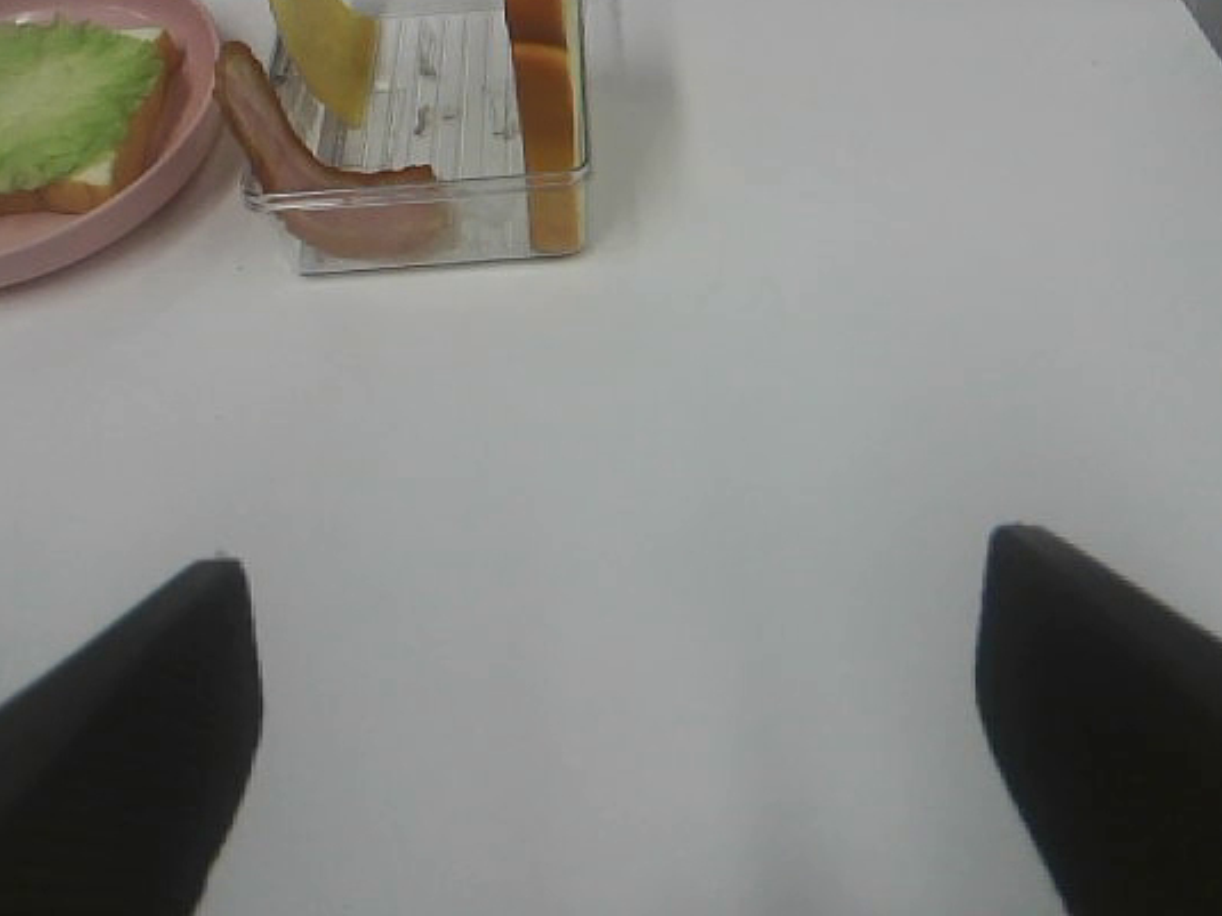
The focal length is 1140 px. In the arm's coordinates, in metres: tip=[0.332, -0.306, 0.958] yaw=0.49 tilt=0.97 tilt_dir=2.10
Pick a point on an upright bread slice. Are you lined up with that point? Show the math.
Upright bread slice: pixel (537, 28)
Where the gripper would land if lowered straight down: below the image
Gap right in the image ≈ -0.023 m
Gap up in the image ≈ 0.259 m
Image right, in the arm's axes = (cos(yaw), sin(yaw)) = (cos(0.49), sin(0.49)) = (0.882, 0.471)
Image up, in the arm's axes = (-sin(yaw), cos(yaw)) = (-0.471, 0.882)
Move = gap right * image right + gap up * image up = -0.023 * (0.882, 0.471) + 0.259 * (-0.471, 0.882) = (-0.142, 0.218) m
Target = tip + move = (0.332, -0.306) + (-0.142, 0.218) = (0.190, -0.088) m
Distance to move = sqrt((-0.142)^2 + 0.218^2) = 0.260 m
Lined up (within 0.02 m)? 0.260 >= 0.02, so no
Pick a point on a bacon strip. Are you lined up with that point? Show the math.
Bacon strip: pixel (314, 174)
Where the gripper would land if lowered straight down: below the image
Gap right in the image ≈ -0.110 m
Gap up in the image ≈ 0.248 m
Image right, in the arm's axes = (cos(yaw), sin(yaw)) = (cos(0.49), sin(0.49)) = (0.882, 0.471)
Image up, in the arm's axes = (-sin(yaw), cos(yaw)) = (-0.471, 0.882)
Move = gap right * image right + gap up * image up = -0.110 * (0.882, 0.471) + 0.248 * (-0.471, 0.882) = (-0.214, 0.167) m
Target = tip + move = (0.332, -0.306) + (-0.214, 0.167) = (0.118, -0.139) m
Distance to move = sqrt((-0.214)^2 + 0.167^2) = 0.271 m
Lined up (within 0.02 m)? 0.271 >= 0.02, so no
